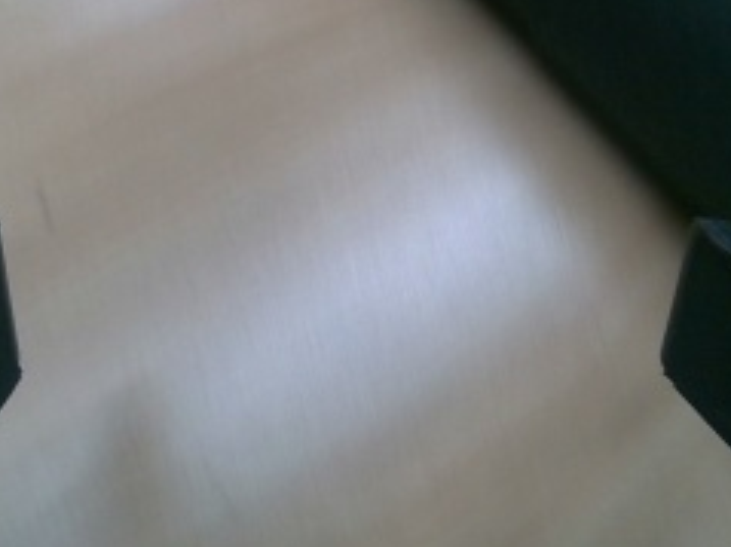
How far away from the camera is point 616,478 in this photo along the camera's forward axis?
13.0cm

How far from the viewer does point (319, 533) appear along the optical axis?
0.399 feet

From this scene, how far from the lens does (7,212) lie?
141 millimetres

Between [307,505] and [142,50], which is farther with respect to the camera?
[142,50]

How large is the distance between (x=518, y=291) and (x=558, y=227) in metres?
0.018

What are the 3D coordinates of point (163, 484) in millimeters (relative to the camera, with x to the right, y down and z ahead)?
(-38, 40, 122)

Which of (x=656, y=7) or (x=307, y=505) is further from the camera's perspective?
(x=656, y=7)

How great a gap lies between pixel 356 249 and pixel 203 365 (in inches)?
1.60

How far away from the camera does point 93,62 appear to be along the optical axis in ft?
0.519

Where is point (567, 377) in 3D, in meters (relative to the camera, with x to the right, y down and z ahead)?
(0.039, 0.020, 0.137)

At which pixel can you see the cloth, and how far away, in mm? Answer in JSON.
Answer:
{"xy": [720, 50], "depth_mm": 147}

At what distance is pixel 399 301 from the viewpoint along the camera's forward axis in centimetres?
14.0

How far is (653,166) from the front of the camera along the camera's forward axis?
159mm

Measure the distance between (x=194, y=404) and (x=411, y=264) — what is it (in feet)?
0.176

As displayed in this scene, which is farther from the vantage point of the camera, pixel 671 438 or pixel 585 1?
pixel 585 1

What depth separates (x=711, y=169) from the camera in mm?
154

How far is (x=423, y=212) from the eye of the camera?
149 millimetres
